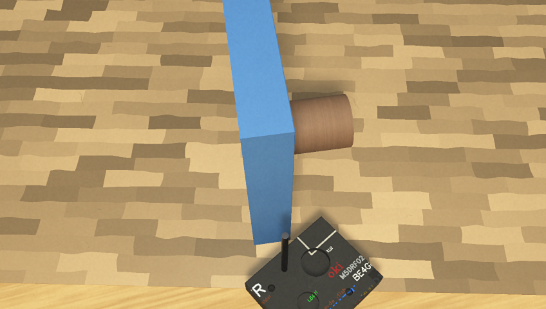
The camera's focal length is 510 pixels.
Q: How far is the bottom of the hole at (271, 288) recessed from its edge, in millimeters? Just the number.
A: 5
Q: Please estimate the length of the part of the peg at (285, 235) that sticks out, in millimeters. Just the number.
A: 68
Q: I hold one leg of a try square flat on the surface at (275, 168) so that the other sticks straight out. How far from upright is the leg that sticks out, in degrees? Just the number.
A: 90
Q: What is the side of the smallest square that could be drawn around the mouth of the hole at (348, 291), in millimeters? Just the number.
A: 5
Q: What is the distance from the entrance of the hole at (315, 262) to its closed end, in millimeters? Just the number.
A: 5
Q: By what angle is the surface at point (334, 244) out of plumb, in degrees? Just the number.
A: 90
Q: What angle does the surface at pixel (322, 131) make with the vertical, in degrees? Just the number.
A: 41
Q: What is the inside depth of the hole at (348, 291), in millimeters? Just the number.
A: 5
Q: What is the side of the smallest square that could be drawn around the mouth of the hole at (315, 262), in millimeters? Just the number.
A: 22
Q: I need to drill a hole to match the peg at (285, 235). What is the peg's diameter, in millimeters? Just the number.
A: 4
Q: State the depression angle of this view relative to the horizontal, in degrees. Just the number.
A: 60
